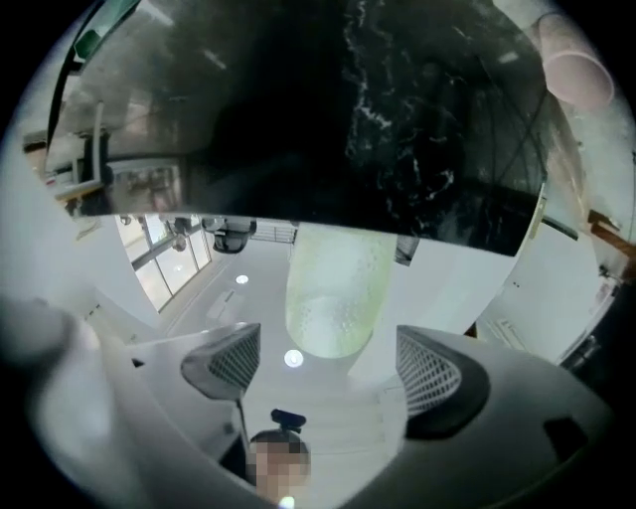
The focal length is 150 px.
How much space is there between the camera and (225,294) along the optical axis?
19.055 ft

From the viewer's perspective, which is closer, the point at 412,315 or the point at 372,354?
the point at 412,315

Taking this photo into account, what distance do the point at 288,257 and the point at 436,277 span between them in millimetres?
6762

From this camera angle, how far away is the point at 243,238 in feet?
3.375

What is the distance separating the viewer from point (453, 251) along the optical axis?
41.8cm

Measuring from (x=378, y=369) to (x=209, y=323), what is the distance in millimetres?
6103

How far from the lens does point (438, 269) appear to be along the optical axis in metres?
0.485

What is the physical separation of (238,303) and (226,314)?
27.51 inches

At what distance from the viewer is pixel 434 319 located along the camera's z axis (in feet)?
1.716

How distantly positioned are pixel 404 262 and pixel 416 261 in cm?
27.5

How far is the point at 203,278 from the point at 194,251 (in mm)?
1352

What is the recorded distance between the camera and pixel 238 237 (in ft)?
3.346

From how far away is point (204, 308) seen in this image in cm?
500.1

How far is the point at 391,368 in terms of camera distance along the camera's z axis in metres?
0.781

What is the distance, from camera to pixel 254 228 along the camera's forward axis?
3.332ft

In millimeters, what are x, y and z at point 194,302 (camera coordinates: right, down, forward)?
(-4885, 1940, 4657)

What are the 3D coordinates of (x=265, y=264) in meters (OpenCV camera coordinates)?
(-2.649, 0.593, 7.050)

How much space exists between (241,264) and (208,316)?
306.7 centimetres

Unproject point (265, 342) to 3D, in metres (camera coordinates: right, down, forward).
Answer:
(-1.818, 3.005, 4.425)
